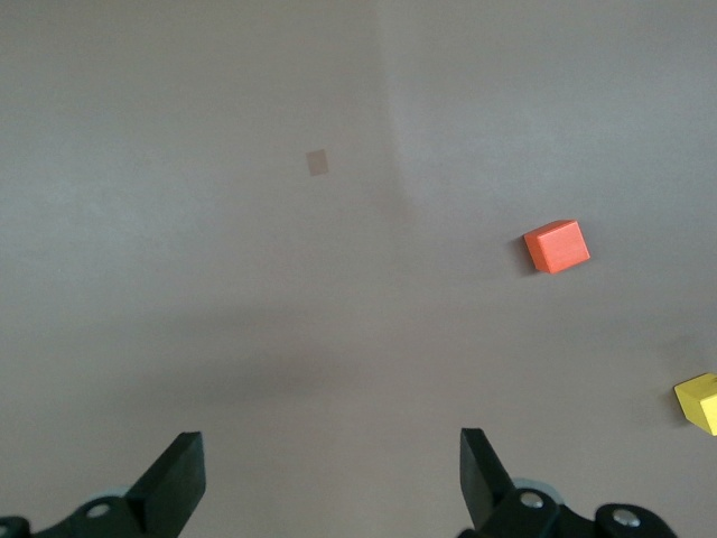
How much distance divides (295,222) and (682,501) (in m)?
0.64

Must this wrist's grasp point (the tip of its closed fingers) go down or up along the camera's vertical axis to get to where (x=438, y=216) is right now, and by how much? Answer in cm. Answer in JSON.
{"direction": "up", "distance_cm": 13.4}

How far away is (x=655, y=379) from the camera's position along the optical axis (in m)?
0.56

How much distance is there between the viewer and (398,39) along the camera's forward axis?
523 millimetres

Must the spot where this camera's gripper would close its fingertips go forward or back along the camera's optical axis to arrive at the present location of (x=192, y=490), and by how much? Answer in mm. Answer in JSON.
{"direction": "back", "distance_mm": 24}

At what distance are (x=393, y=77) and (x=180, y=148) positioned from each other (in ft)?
0.92

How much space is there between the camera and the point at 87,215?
21.88 inches

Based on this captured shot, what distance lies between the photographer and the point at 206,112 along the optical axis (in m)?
0.54

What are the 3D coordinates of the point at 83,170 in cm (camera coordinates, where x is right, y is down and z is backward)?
(-35.6, -13.1, -54.9)

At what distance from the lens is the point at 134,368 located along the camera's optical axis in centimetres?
57.8

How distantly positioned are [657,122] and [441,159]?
26.6cm

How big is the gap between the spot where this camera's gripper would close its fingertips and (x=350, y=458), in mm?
460

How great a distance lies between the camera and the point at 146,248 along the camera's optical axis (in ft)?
1.83

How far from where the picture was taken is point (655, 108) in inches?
20.68

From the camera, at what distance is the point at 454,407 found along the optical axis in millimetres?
573

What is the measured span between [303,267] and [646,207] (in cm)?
43.9

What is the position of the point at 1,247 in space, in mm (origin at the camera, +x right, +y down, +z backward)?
(-471, -35, -563)

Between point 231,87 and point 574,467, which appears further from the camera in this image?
point 574,467

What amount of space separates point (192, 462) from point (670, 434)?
0.65m

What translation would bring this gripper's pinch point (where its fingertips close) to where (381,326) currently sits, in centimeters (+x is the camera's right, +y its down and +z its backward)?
(3.5, 0.6, -39.9)

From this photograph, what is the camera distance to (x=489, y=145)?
0.53 metres

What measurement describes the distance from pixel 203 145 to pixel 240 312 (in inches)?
8.51

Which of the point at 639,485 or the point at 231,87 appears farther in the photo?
the point at 639,485

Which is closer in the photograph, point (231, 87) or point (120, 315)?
point (231, 87)

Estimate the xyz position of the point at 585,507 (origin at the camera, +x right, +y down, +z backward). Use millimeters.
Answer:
(303, 317, -584)
